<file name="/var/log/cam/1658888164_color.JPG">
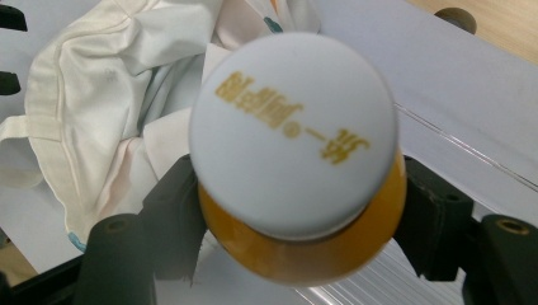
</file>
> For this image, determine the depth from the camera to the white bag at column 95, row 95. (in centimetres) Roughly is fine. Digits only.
27
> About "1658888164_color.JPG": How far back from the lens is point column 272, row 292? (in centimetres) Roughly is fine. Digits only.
27
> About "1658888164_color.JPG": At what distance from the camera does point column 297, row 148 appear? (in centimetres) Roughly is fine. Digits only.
5
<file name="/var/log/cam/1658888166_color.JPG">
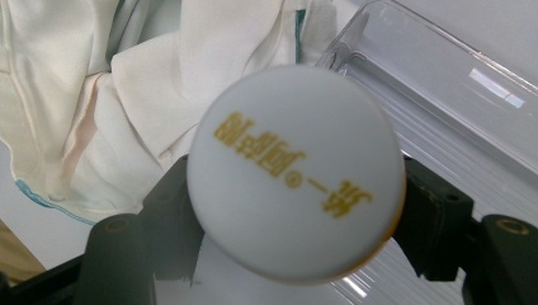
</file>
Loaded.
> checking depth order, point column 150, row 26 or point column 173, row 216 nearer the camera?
point column 173, row 216
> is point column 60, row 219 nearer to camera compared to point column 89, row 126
No.
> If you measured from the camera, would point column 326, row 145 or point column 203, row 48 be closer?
point column 326, row 145
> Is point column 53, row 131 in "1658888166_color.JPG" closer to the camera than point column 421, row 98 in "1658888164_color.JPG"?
Yes.
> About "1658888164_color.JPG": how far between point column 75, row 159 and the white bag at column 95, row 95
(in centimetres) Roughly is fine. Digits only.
7
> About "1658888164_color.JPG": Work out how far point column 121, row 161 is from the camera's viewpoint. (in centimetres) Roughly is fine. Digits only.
28
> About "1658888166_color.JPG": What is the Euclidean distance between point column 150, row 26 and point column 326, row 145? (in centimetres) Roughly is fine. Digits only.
26
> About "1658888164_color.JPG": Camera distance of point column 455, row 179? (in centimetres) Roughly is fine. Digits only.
26
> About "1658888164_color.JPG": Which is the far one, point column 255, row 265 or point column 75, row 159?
point column 75, row 159
